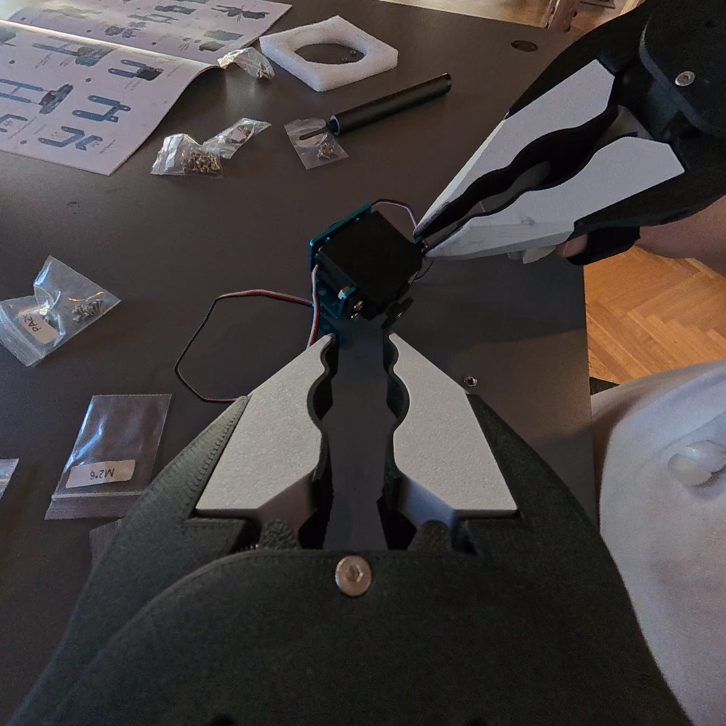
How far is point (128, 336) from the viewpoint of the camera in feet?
0.615

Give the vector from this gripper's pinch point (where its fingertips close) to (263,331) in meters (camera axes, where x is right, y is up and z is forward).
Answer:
(-0.063, 0.006, 0.041)

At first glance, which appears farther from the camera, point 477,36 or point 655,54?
point 477,36

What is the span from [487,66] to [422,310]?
0.389 m

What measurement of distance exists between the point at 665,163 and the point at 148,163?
0.351 meters

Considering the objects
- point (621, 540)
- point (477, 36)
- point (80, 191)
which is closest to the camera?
point (621, 540)

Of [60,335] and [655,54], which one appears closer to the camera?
[655,54]

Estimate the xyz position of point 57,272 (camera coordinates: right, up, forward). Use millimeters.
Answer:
(-184, 54, 183)

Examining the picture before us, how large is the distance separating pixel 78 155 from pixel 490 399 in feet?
1.270

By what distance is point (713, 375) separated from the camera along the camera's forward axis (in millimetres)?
150

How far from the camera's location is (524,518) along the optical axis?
62 millimetres

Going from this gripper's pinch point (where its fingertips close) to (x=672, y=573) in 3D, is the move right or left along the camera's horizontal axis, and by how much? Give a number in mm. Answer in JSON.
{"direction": "right", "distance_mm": 120}

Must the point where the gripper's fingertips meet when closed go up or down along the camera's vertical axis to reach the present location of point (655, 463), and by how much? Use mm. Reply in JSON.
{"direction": "down", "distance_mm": 60}

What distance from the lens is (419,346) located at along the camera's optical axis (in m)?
0.194

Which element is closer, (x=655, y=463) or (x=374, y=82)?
(x=655, y=463)

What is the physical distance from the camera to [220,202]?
24.6 centimetres

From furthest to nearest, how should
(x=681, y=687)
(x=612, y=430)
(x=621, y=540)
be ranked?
1. (x=612, y=430)
2. (x=621, y=540)
3. (x=681, y=687)

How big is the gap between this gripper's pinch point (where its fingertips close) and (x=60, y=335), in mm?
183

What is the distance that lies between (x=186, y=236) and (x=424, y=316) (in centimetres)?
18.6

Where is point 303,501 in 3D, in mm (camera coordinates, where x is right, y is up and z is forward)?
(-14, -32, 70)

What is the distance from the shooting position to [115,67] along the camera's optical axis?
0.311 m

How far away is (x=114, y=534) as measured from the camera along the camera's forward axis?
140 millimetres

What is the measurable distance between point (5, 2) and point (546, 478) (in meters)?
0.781

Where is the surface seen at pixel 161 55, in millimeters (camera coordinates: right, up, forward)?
(-218, 333, 330)

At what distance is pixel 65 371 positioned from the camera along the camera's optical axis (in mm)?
175

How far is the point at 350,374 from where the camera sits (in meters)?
0.183

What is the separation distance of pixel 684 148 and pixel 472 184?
0.079m
